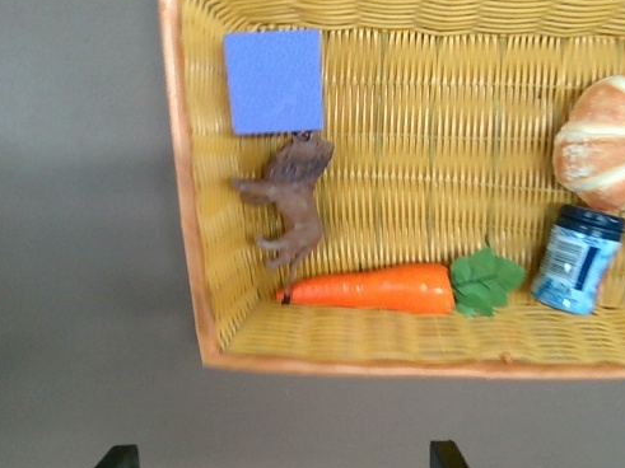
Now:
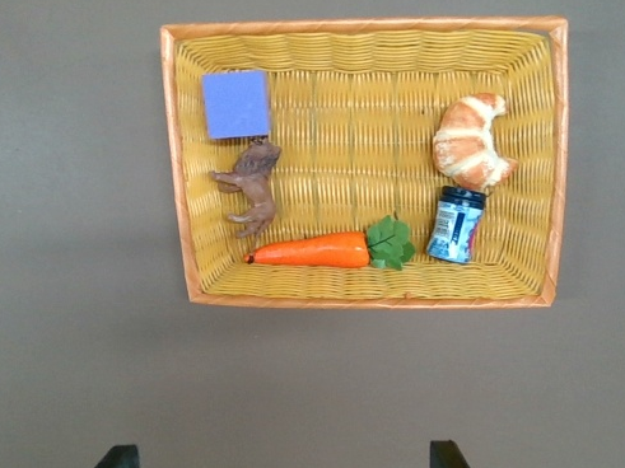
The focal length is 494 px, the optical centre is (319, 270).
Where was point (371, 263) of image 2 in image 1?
[453, 309]
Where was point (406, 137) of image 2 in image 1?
[511, 132]
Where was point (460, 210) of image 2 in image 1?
[592, 243]
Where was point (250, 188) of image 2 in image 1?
[289, 203]
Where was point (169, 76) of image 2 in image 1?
[172, 35]
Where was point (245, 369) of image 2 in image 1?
[271, 431]
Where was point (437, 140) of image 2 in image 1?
[565, 140]
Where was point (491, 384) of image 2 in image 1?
[592, 455]
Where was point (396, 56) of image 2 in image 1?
[515, 11]
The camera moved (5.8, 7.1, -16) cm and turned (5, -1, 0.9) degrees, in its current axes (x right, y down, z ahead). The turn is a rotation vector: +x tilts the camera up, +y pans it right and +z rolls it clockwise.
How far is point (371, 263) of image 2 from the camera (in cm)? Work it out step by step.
Match in image 1: (453, 309)
Lens distortion: small
With the camera's turn undone = (453, 309) rotated by (-5, 1, -0.9) degrees = (465, 351)
Disparity in x = 465 - 371 = 94 px
Pixels from centre = 465 - 319 = 146 px
Depth = (focal length * move right - pixels from centre * move ahead) / disparity = (494 * 5.8 - 146 * (-16)) / 94 = (2865.2 - (-2336)) / 94 = 5201.2 / 94 = 55.3 cm
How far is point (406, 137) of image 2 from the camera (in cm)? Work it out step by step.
Match in image 1: (511, 132)
Lens distortion: small
With the camera's turn undone = (511, 132) rotated by (-5, 1, -0.9) degrees = (515, 174)
Disparity in x = 515 - 406 = 109 px
Pixels from centre = 515 - 319 = 196 px
Depth = (focal length * move right - pixels from centre * move ahead) / disparity = (494 * 5.8 - 196 * (-16)) / 109 = (2865.2 - (-3136)) / 109 = 6001.2 / 109 = 55.1 cm
